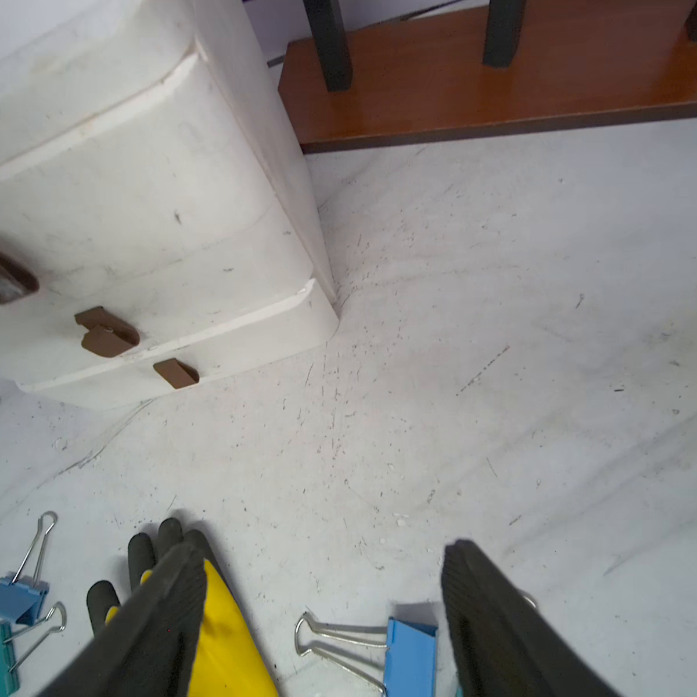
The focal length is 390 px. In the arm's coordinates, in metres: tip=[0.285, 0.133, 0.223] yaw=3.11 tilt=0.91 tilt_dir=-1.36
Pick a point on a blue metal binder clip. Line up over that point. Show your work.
Blue metal binder clip: at (409, 642)
Going straight down, the gripper lands at: (407, 538)
Error right in the image ≈ -0.001 m
Error up in the image ≈ -0.055 m
Image right, in the arm's axes = (cos(yaw), sin(yaw)) = (cos(3.11), sin(3.11)) = (-1.000, 0.032)
Image up, in the arm's axes = (-sin(yaw), cos(yaw)) = (-0.032, -1.000)
Move = error right × image right + error up × image up = -0.001 × (-1.000, 0.032) + (-0.055) × (-0.032, -1.000) = (0.003, 0.055) m
New position = tip + move = (0.285, 0.133) + (0.003, 0.055) = (0.288, 0.188) m
Distance to move = √(0.003² + 0.055²) = 0.055 m
Lined up before the move (within 0.02 m)? 0.055 ≥ 0.02, so no
